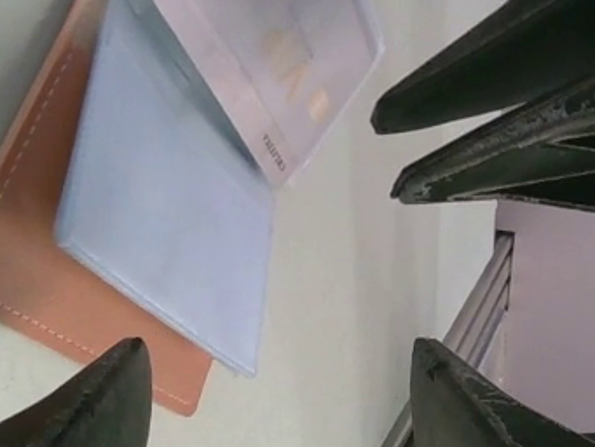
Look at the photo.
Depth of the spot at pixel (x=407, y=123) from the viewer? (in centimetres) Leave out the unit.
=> 19.6
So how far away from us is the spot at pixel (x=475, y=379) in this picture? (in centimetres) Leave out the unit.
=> 11.6
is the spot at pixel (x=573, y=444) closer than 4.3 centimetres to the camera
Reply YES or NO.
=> NO
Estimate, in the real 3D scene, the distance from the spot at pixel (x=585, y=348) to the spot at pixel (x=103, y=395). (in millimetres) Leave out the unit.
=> 693
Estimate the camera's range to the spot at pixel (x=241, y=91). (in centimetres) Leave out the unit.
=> 20.1
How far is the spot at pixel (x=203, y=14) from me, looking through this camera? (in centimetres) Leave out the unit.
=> 18.0
